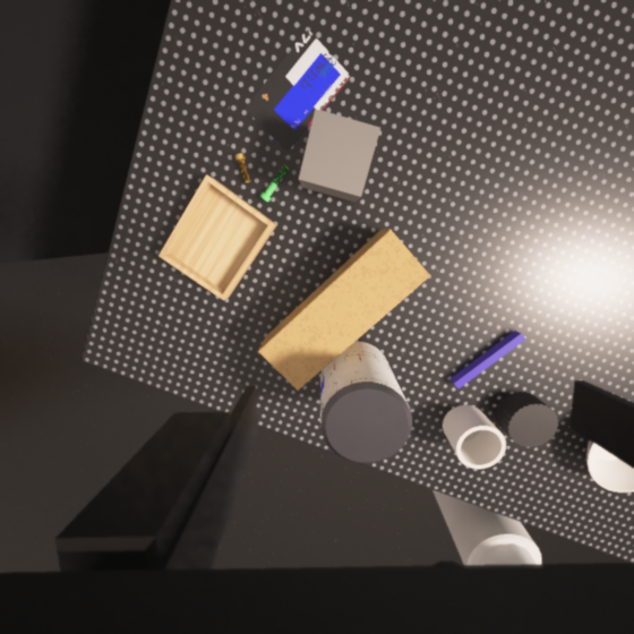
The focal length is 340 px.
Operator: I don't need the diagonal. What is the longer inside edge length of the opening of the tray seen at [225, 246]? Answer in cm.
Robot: 8
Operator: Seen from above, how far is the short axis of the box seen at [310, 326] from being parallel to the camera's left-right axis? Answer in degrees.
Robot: 43
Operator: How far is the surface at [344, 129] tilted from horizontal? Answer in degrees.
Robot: 0
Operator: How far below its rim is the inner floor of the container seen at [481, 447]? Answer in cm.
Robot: 4
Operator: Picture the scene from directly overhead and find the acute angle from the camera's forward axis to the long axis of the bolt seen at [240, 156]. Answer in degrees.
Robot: 20
